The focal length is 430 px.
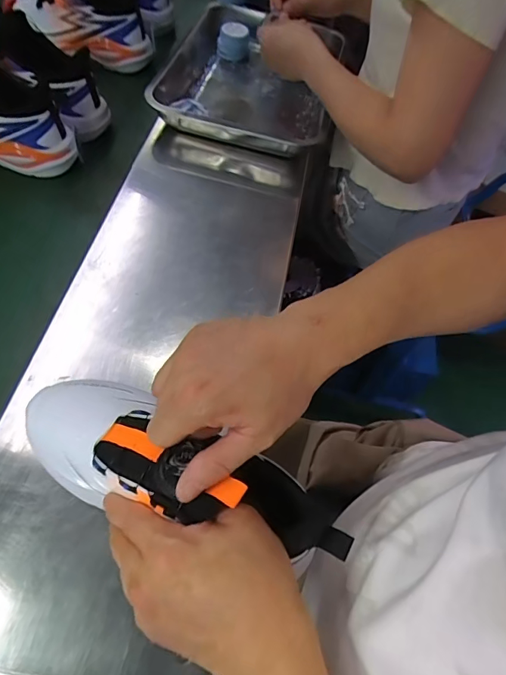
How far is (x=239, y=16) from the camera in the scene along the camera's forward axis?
73.9cm

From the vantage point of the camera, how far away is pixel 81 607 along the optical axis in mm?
336

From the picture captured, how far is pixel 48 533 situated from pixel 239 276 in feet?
1.02

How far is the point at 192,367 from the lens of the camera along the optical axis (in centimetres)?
26.7

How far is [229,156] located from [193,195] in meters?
0.12

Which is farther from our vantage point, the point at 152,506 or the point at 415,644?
the point at 152,506

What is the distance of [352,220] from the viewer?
0.70 meters

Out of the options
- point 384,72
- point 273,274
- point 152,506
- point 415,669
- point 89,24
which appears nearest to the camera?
point 415,669

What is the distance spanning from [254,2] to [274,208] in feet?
1.57

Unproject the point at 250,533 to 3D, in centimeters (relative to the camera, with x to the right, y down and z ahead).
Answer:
(-0.1, 12.0, 26.5)

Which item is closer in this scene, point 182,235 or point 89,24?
point 182,235

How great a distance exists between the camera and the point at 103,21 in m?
0.69

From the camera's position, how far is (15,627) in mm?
328

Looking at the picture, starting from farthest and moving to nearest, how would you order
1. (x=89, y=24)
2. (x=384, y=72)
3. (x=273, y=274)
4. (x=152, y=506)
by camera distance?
(x=89, y=24), (x=384, y=72), (x=273, y=274), (x=152, y=506)

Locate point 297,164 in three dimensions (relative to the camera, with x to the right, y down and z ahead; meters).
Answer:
(0.064, -0.250, 0.608)

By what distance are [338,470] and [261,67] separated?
65.5 cm

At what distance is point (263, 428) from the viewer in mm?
265

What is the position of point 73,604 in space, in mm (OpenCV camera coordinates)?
(-137, 204, 337)

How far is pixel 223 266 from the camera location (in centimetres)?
50.5

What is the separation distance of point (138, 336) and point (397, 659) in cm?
34.3

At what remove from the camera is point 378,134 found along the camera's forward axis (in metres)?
0.48

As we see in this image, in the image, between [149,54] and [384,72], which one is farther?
[149,54]

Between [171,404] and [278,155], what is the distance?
0.47 meters
